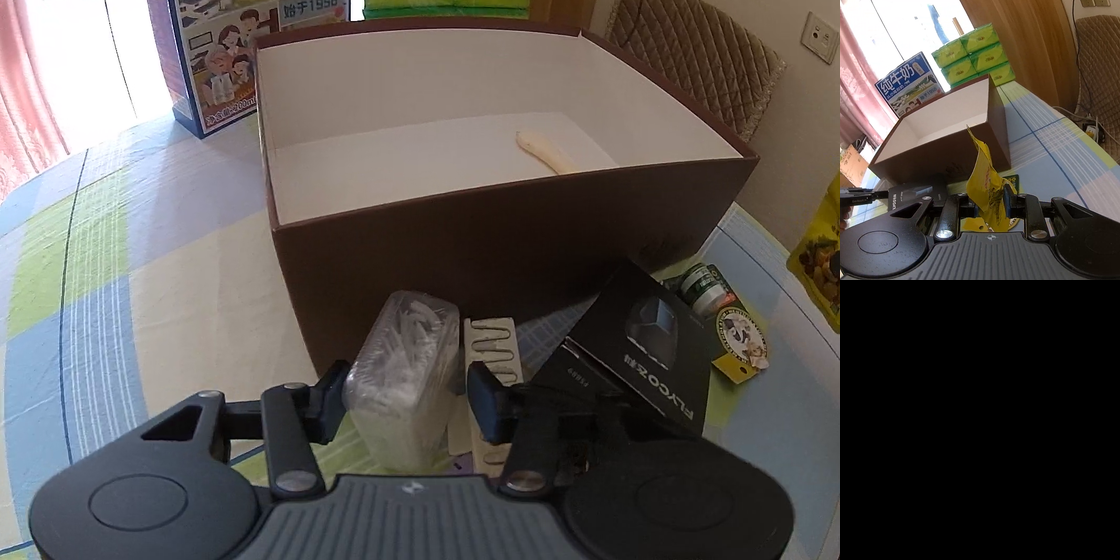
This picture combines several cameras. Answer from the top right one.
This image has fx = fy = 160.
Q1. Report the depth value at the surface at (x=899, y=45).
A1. 1375 mm

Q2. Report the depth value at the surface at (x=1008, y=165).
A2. 305 mm

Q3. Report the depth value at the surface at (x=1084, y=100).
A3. 751 mm

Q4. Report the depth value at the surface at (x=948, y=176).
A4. 338 mm

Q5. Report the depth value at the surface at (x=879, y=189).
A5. 324 mm

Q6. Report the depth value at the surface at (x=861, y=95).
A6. 1313 mm

